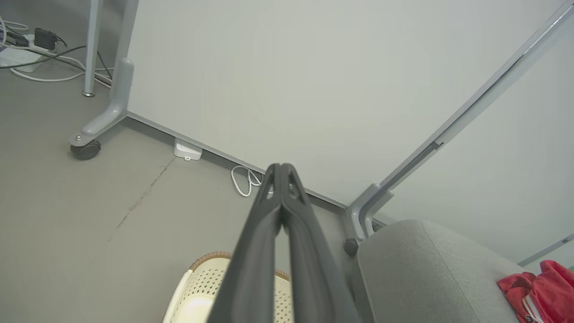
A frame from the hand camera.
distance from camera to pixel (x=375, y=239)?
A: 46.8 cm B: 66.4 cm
B
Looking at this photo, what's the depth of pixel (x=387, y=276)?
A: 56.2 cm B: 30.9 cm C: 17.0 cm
A
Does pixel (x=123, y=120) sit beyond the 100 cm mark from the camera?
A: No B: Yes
A
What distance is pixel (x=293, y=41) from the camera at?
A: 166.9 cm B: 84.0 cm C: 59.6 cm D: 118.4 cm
C
